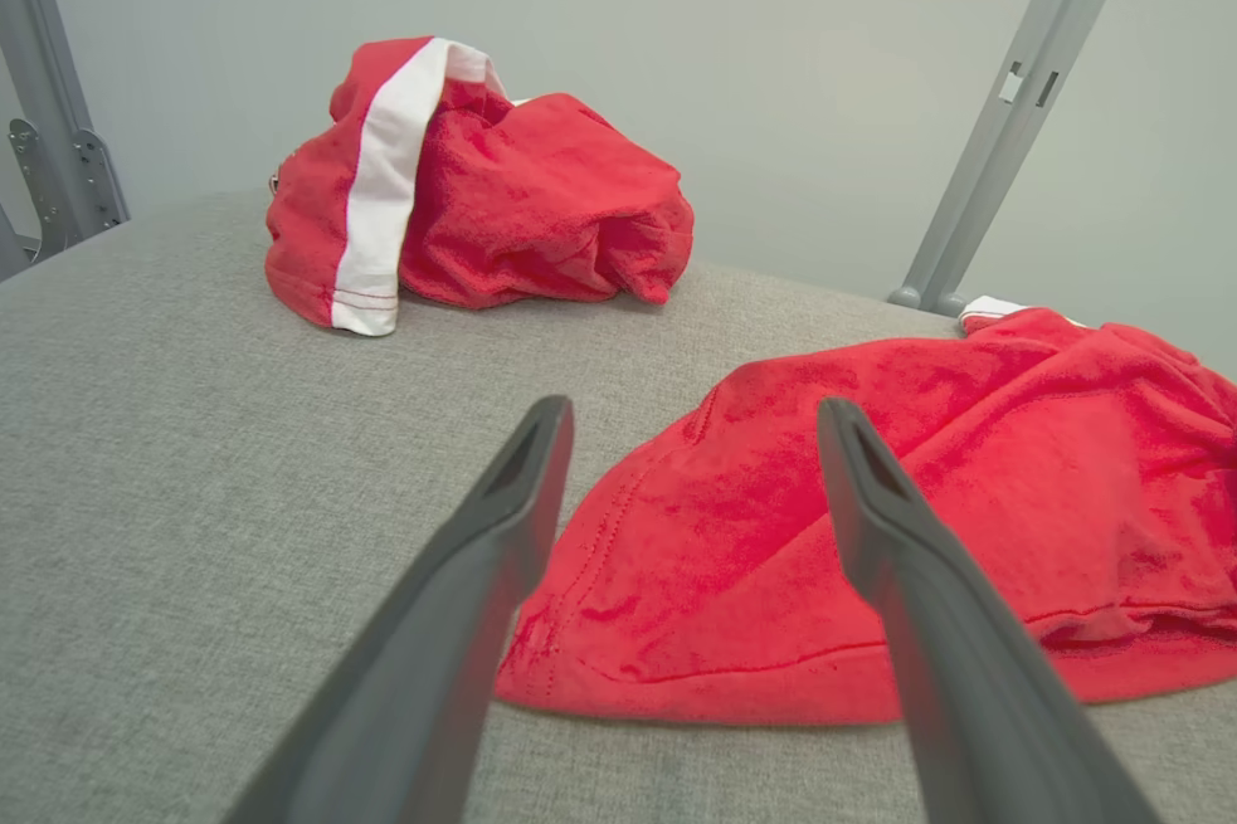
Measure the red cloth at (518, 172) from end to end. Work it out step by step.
True size ≈ 17.7 cm
Opposite edges: (274, 199), (656, 158)
Size in pixels = √((656 − 274)² + (199 − 158)²) = 384 px
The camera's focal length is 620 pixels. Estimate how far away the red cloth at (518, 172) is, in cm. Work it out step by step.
Depth = focal length × true size / size in pixels = 620 × 17.7 / 384 = 28.6 cm
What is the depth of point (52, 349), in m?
0.230
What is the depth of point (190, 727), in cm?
14.2
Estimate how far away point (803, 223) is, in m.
0.719
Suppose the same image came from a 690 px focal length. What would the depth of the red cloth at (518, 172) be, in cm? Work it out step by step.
Depth = focal length × true size / size in pixels = 690 × 17.7 / 384 = 31.8 cm
